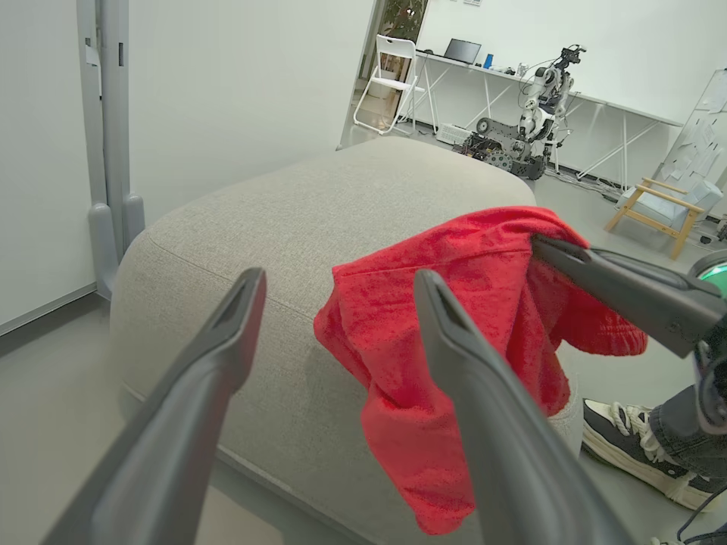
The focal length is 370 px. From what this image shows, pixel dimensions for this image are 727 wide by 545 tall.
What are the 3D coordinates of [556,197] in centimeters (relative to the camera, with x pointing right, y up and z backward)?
(152.1, 59.6, -302.0)

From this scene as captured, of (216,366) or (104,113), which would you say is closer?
(216,366)

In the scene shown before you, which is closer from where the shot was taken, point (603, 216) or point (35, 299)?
point (35, 299)

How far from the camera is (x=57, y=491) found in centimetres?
43.3

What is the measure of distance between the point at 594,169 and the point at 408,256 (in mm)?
4325

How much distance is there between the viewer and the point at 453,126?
13.125 ft

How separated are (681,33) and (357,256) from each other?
4.200m

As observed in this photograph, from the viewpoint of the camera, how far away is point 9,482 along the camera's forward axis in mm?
421

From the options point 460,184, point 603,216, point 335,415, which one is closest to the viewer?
point 335,415

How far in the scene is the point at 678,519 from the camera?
0.757 meters

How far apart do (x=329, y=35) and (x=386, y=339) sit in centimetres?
116.0

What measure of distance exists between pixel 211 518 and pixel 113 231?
0.514 metres

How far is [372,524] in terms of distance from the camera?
1.283 feet

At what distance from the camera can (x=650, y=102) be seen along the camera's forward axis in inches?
131.51

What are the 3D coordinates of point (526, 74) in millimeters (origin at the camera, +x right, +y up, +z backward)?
(1558, 1893, -3575)

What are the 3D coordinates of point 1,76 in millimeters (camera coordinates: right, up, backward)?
(-450, 245, -395)

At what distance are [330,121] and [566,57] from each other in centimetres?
224.0

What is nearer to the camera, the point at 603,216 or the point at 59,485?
the point at 59,485

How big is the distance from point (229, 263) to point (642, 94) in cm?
423.4

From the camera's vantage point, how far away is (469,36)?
3.673 meters

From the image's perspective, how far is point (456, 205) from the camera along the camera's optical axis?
0.656 metres

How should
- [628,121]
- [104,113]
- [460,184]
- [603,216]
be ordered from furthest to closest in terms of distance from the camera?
1. [628,121]
2. [603,216]
3. [460,184]
4. [104,113]

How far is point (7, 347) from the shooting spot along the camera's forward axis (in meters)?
0.569
